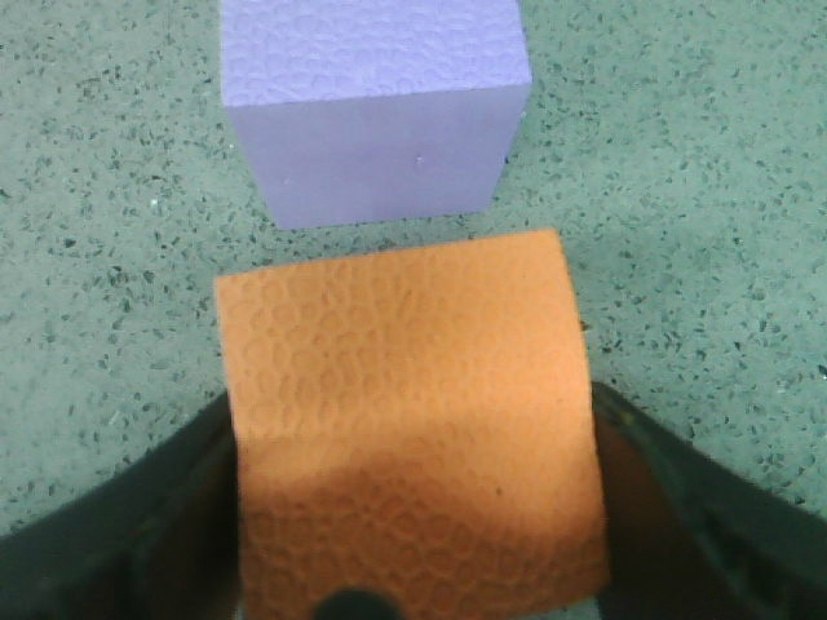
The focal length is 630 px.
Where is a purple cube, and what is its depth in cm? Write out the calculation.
Pixel: (375, 110)
Edges: (228, 114), (520, 114)
Apparent span = 520 - 228 = 292 px
Real span ≈ 5.9 cm
Depth = focal length × real span / apparent span = 630 × 5.9 / 292 = 12.7 cm
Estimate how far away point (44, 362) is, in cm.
16.4
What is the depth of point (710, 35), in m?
0.20
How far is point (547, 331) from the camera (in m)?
0.10
